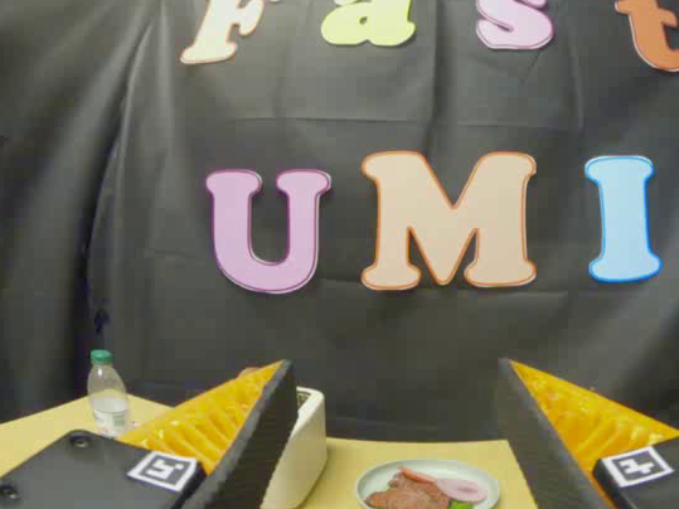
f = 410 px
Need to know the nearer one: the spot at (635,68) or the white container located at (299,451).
Should be the white container located at (299,451).
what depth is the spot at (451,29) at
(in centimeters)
Somewhere near 76.0 cm.
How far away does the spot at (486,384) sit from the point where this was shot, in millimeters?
748 mm or so.
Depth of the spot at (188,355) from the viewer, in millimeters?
896 mm, roughly.
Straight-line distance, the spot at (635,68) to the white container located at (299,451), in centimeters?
I'd say 105.0 cm.
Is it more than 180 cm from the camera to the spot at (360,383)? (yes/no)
No
